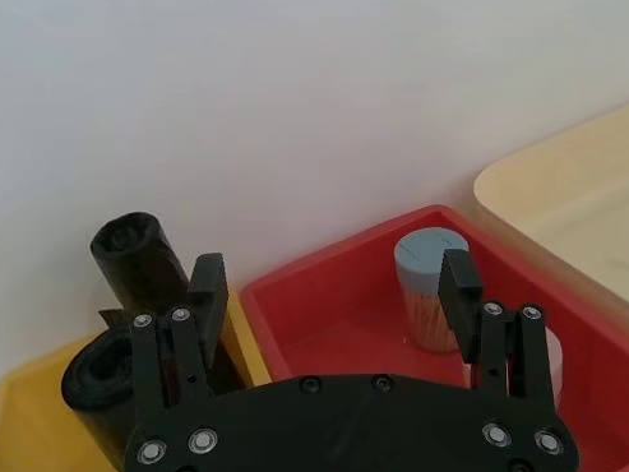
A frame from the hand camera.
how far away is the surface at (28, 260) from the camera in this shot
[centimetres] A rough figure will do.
32
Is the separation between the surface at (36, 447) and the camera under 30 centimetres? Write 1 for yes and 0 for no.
0
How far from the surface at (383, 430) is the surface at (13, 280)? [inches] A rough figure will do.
12
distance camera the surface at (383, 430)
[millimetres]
108
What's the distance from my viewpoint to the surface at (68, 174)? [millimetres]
307
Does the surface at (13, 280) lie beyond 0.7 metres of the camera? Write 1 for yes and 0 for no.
0
